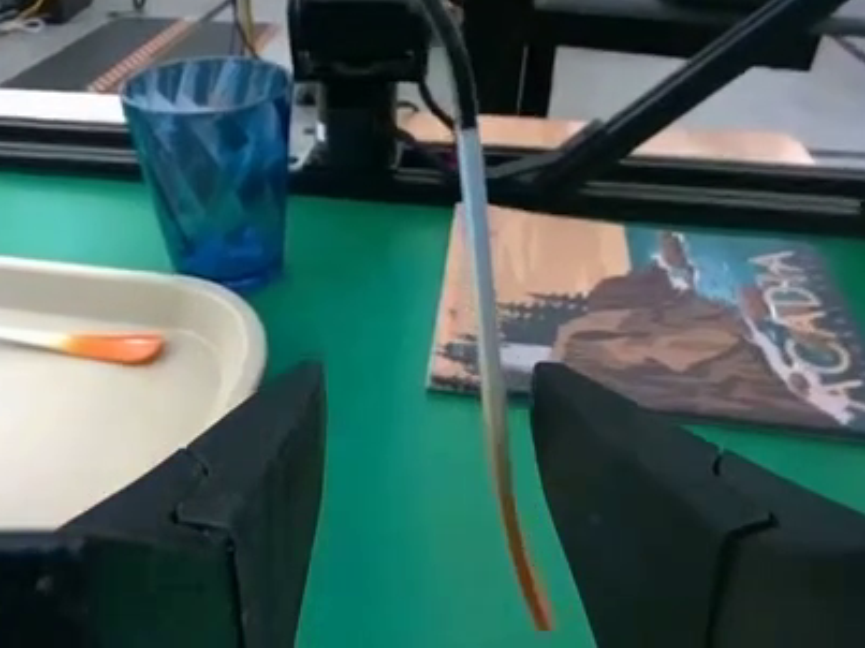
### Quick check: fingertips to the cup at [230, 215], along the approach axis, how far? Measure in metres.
0.265 metres more.

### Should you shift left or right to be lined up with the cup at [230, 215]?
Hmm, left.

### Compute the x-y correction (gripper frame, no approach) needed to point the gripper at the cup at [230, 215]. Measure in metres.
Shift 0.085 metres left and 0.046 metres down.

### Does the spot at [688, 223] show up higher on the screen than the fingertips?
Yes.

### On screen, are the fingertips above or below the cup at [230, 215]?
The fingertips appear below the cup at [230, 215] in the photo.

